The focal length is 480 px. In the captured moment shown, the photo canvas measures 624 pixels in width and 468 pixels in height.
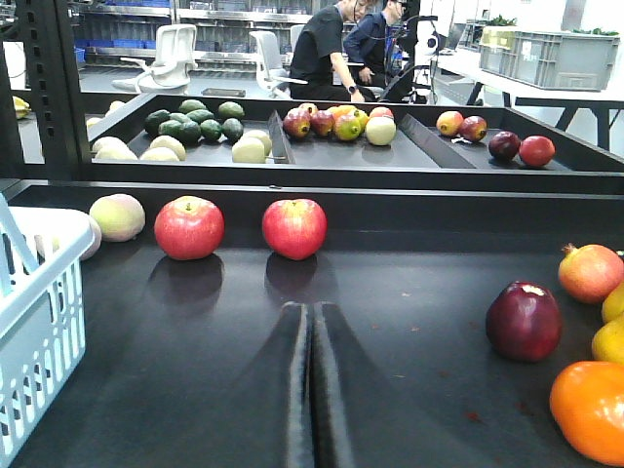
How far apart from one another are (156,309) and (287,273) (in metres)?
0.190

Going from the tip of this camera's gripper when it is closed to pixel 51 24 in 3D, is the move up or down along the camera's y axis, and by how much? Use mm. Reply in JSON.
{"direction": "up", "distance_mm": 325}

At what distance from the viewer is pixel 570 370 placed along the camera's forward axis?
0.445 meters

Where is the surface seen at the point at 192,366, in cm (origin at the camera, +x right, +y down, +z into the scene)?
(-12.4, 15.5, 51.3)

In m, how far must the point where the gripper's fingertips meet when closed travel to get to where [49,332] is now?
0.386

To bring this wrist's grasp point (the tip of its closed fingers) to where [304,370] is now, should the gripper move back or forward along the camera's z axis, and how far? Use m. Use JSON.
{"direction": "back", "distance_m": 0.028}

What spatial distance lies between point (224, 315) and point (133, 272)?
0.172 metres

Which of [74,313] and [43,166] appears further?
[43,166]

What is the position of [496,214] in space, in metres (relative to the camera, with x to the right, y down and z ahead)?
(0.326, -0.010, 0.847)

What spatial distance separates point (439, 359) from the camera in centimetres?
54.0

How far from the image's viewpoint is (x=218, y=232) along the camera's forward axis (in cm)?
71.7

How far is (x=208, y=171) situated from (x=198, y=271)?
0.274 metres

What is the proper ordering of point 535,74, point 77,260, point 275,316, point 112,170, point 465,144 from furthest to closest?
point 535,74 → point 465,144 → point 112,170 → point 275,316 → point 77,260

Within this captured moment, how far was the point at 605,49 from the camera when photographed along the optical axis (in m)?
1.996

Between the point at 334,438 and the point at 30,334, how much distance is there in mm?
400

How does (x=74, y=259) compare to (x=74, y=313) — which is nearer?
(x=74, y=259)

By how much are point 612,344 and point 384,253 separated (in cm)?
34.8

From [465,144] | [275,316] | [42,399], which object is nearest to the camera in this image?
[42,399]

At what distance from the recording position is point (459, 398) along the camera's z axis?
0.485m

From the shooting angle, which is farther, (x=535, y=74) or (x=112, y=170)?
(x=535, y=74)

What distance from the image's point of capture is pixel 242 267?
0.713m

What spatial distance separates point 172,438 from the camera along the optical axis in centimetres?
42.7

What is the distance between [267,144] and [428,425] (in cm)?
108.8

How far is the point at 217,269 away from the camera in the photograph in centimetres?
70.3

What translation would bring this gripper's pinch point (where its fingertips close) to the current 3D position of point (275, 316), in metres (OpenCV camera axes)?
(-0.043, 0.091, 0.482)

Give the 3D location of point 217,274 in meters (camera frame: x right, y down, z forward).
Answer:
(-0.132, 0.079, 0.691)

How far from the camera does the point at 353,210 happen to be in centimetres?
83.8
